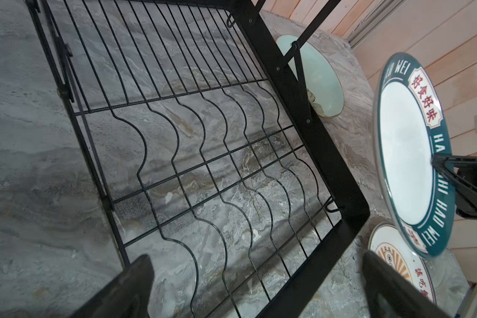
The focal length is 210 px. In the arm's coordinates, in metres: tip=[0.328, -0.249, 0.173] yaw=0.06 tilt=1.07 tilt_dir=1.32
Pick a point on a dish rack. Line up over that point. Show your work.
Dish rack: at (224, 180)
Going straight down, the gripper lands at: (178, 271)
Error right in the picture: about 0.041 m
Error up in the picture: about 0.099 m
Picture right, in the arm's axes = (cos(yaw), sin(yaw)) = (cos(0.06), sin(0.06)) = (0.998, 0.060)
Picture up, in the arm's axes = (-sin(yaw), cos(yaw)) = (-0.060, 0.998)
Move = error right * picture right + error up * picture up = 0.041 * (0.998, 0.060) + 0.099 * (-0.060, 0.998) = (0.035, 0.101) m
Goal = tip + move = (0.328, -0.249) + (0.035, 0.101) = (0.363, -0.148) m
Distance to move = sqrt(0.035^2 + 0.101^2) = 0.107 m
Already lined up (within 0.02 m)? 0.107 >= 0.02, so no
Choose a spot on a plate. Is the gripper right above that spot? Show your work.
Plate: at (411, 135)
Going straight down, the gripper lands at: (178, 271)
Error right in the picture: about 0.228 m
Error up in the picture: about 0.136 m
Picture right, in the arm's axes = (cos(yaw), sin(yaw)) = (cos(0.06), sin(0.06)) = (0.998, 0.060)
Picture up, in the arm's axes = (-sin(yaw), cos(yaw)) = (-0.060, 0.998)
Move = error right * picture right + error up * picture up = 0.228 * (0.998, 0.060) + 0.136 * (-0.060, 0.998) = (0.219, 0.149) m
Goal = tip + move = (0.328, -0.249) + (0.219, 0.149) = (0.547, -0.100) m
Distance to move = sqrt(0.219^2 + 0.149^2) = 0.265 m
Lined up (within 0.02 m)? 0.265 >= 0.02, so no
